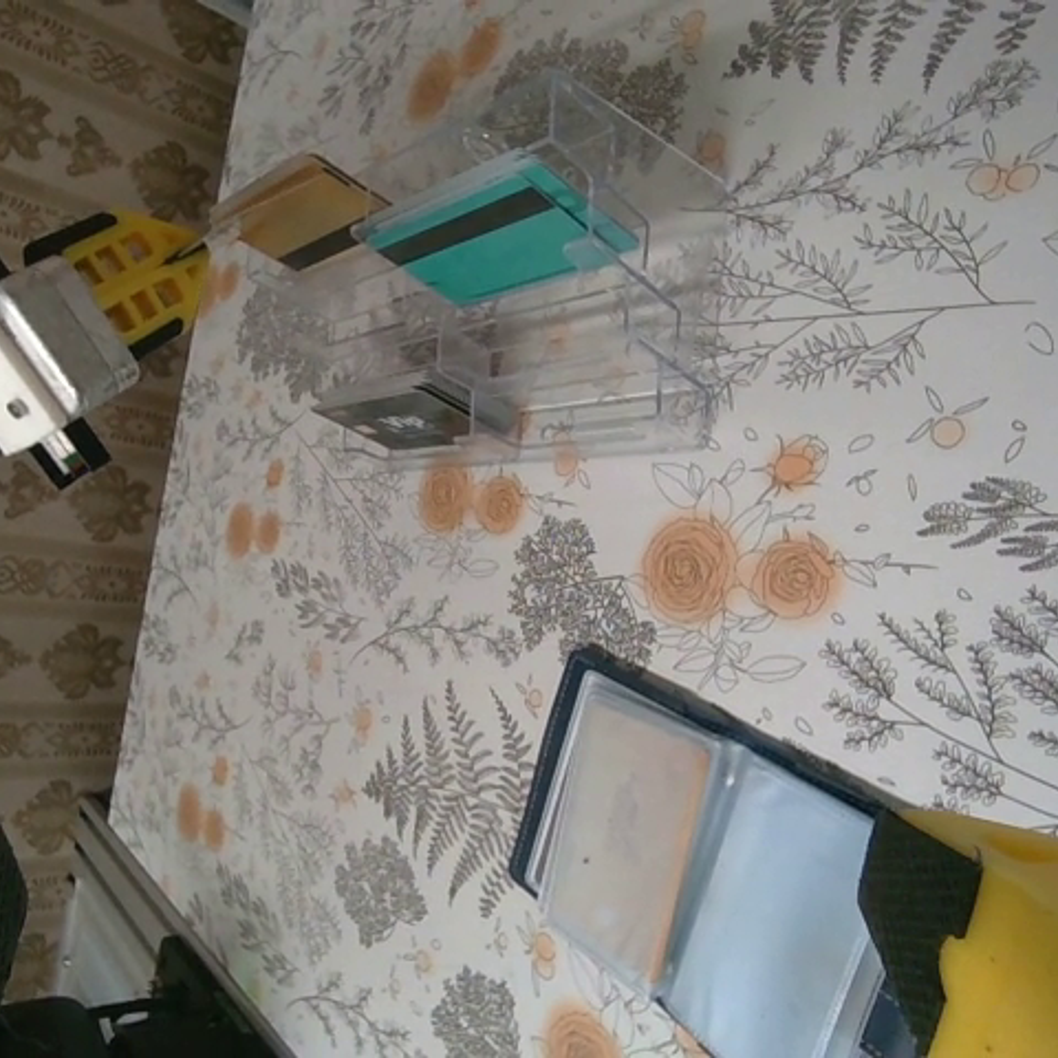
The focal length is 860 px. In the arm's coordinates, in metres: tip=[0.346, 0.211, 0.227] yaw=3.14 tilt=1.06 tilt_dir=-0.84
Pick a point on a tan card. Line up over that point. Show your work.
Tan card: at (292, 214)
Going straight down, the gripper lands at: (1054, 788)
Error right in the picture ≈ -0.206 m
Error up in the picture ≈ 0.238 m
Picture right, in the arm's axes = (cos(yaw), sin(yaw)) = (cos(3.14), sin(3.14)) = (-1.000, 0.002)
Picture up, in the arm's axes = (-sin(yaw), cos(yaw)) = (-0.002, -1.000)
Move = error right × picture right + error up × picture up = -0.206 × (-1.000, 0.002) + 0.238 × (-0.002, -1.000) = (0.206, -0.238) m
Target = tip + move = (0.346, 0.211) + (0.206, -0.238) = (0.552, -0.027) m
Distance to move = √(0.206² + (-0.238)²) = 0.315 m
Already lined up (within 0.02 m)? 0.315 ≥ 0.02, so no
